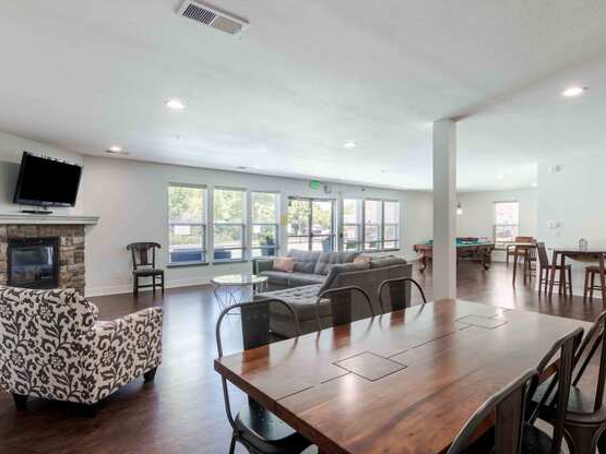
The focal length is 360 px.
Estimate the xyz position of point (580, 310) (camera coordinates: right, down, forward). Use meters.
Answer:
(3.96, 1.19, 5.13)

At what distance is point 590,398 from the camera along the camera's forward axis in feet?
5.44

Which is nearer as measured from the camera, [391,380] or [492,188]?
[391,380]

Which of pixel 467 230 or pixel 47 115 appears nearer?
pixel 47 115

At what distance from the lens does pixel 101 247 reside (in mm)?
6542

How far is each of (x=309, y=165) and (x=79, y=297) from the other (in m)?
5.45

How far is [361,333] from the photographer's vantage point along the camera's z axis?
1.89 metres

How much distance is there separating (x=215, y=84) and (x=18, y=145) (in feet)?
12.0

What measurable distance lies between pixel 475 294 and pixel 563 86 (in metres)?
4.34

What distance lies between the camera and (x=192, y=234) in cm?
764

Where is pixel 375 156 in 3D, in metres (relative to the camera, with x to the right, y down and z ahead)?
(1.27, -1.24, 6.39)

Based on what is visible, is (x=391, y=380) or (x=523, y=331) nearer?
(x=391, y=380)

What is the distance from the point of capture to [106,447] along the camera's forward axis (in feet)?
6.93

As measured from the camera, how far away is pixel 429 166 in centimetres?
729

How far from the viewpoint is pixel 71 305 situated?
7.53 ft

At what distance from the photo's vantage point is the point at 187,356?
3531 millimetres

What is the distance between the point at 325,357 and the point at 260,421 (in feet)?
1.27

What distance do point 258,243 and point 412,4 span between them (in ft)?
23.0

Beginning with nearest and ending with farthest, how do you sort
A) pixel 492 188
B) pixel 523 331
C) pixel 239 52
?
1. pixel 523 331
2. pixel 239 52
3. pixel 492 188

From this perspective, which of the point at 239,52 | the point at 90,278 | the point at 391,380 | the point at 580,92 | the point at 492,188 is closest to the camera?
the point at 391,380

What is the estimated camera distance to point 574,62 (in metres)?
2.62

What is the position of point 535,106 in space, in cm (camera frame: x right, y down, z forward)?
(233, -121, 360)

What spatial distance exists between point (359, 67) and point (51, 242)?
5.25 metres
